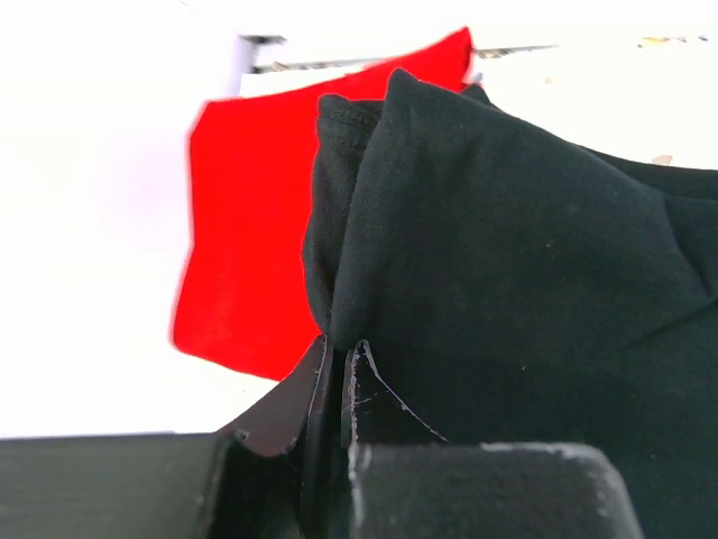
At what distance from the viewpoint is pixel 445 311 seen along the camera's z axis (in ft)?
0.531

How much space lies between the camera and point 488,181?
155mm

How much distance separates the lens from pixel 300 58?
1.224 ft

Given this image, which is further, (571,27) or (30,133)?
(30,133)

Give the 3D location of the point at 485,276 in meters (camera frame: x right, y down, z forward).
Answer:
(0.044, 0.001, 0.163)

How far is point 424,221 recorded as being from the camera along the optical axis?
15.3cm

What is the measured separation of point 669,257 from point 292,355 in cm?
20.7

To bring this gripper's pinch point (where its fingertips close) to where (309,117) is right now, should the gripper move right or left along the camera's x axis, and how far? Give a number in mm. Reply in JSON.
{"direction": "left", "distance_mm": 31}

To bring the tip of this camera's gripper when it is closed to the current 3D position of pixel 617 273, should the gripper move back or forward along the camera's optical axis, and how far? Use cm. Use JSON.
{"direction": "forward", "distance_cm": 1.9}

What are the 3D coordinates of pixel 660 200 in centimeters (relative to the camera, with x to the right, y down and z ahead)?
(11.6, -2.9, 17.1)

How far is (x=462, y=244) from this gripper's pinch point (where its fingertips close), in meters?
0.057

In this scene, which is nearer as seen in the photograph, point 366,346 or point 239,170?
point 366,346

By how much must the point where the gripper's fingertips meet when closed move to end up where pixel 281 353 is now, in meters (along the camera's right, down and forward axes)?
(-0.047, 0.028, 0.138)

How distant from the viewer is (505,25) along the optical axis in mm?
251

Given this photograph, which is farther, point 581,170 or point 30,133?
point 30,133

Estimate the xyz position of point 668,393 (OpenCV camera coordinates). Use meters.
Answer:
(0.121, 0.048, 0.173)

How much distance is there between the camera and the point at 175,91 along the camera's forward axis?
0.379 meters

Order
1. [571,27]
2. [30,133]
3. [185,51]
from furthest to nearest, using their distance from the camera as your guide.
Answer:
[185,51]
[30,133]
[571,27]

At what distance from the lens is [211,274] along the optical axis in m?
0.329

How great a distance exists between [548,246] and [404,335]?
63 mm

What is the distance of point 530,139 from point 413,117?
4.4cm

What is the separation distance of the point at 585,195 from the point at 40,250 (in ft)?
1.223

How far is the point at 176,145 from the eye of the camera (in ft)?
1.282

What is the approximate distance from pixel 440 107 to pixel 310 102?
0.598 ft

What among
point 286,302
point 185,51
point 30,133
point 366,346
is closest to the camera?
point 366,346

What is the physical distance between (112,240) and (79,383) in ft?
0.420

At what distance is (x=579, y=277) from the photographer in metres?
0.167
